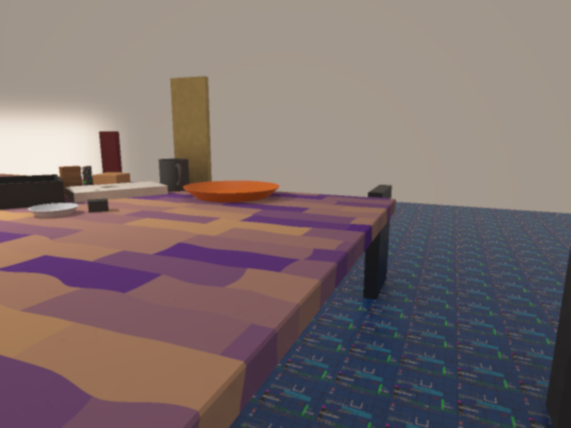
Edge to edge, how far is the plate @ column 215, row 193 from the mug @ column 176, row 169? 26 millimeters
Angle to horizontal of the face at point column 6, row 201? 90°
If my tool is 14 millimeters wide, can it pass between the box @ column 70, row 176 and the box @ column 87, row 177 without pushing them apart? Yes
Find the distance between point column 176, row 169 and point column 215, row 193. 215 millimeters
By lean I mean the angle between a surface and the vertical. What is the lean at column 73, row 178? 0°
